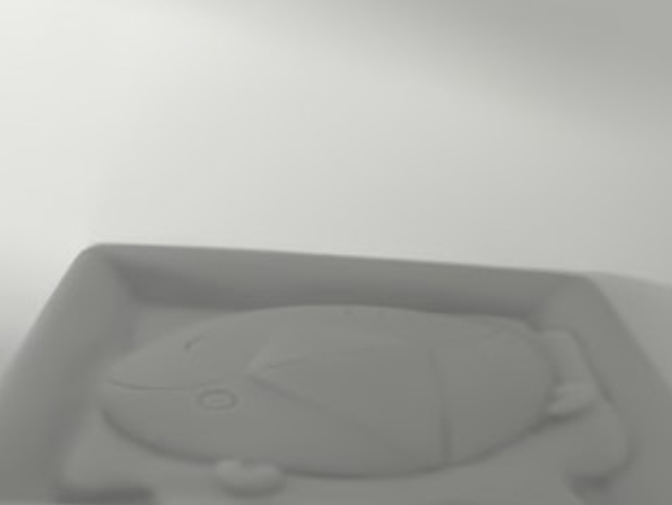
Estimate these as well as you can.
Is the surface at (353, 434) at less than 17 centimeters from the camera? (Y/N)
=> Y
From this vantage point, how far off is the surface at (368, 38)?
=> 11.1 centimeters
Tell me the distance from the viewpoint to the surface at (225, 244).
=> 11.7 centimeters
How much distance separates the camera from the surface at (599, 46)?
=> 11.1 centimeters
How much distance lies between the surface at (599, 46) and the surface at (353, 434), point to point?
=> 5.0 centimeters
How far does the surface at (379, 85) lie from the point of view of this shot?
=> 11.2 centimeters
